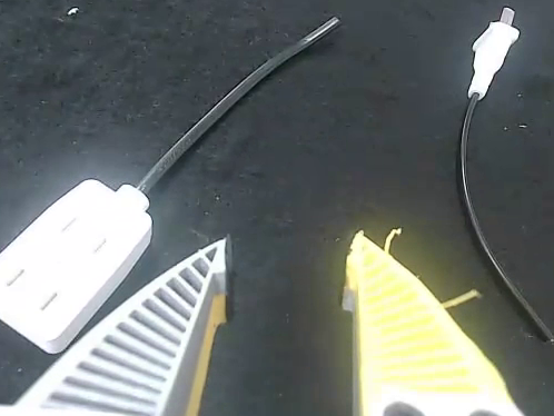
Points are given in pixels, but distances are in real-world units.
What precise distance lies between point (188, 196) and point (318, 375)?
7.7cm

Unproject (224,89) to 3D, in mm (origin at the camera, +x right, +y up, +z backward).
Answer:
(-22, 48, -205)

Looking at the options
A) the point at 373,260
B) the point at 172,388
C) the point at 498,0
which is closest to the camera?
the point at 172,388

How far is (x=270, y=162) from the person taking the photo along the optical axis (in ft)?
0.672

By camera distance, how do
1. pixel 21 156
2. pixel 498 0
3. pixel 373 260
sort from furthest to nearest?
pixel 498 0 → pixel 21 156 → pixel 373 260

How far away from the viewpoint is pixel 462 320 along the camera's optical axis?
0.199 metres

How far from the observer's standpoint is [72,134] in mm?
179

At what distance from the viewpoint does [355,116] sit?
0.770 ft

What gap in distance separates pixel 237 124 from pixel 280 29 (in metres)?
0.058

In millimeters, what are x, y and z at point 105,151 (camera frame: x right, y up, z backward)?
(-61, 20, -179)

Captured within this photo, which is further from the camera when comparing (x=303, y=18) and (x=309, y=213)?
(x=303, y=18)

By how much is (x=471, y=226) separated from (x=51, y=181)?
169 millimetres

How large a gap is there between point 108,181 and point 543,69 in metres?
0.246

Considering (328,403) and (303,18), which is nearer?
(328,403)

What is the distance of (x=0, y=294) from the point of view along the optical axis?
139 mm

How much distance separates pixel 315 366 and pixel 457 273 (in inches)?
2.89

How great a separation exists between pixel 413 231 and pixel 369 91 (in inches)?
2.91

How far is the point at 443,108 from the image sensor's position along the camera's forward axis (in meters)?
0.251

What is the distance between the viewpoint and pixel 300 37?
230 mm

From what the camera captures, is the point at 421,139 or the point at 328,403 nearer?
the point at 328,403

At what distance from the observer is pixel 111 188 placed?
0.174m

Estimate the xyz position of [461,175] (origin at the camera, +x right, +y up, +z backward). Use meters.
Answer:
(0.084, 0.015, -0.230)

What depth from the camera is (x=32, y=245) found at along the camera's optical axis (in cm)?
14.5
